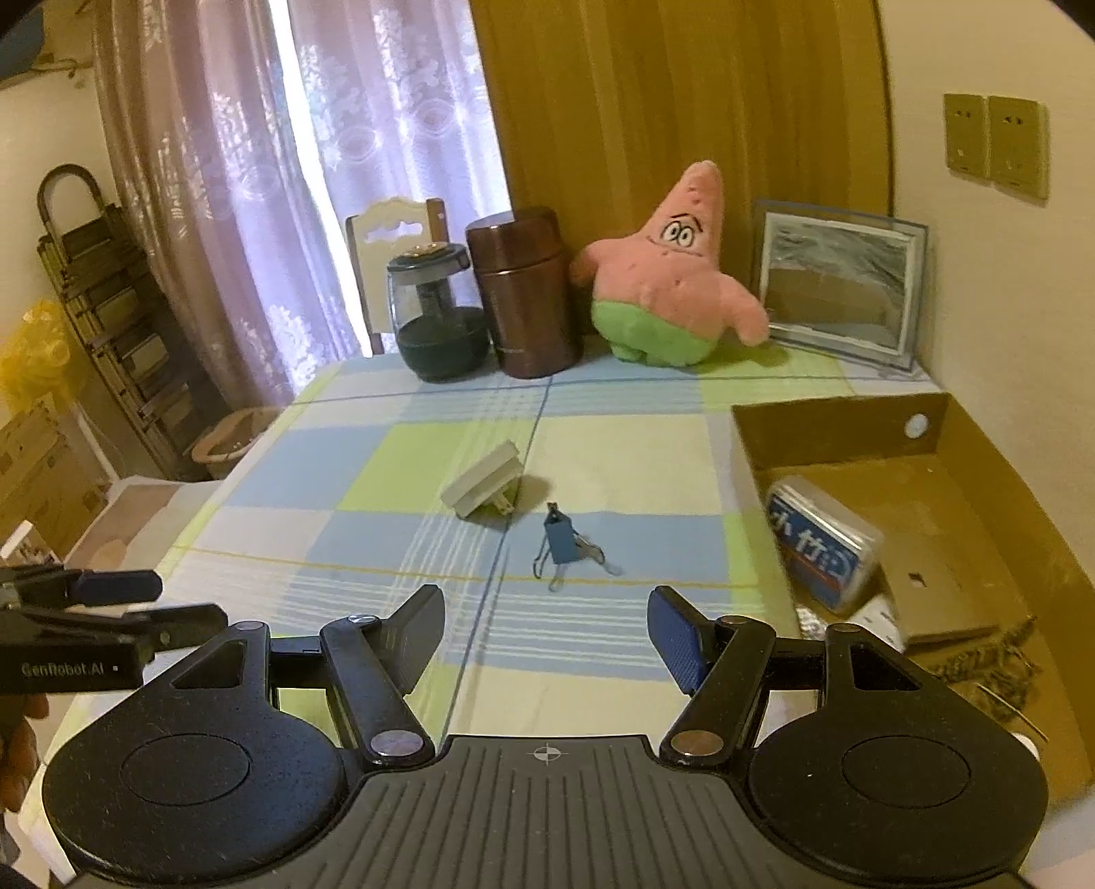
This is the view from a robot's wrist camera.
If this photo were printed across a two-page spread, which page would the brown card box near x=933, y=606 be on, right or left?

right

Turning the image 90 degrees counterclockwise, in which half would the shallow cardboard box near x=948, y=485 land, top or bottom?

top

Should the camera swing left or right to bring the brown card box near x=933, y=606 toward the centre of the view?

right

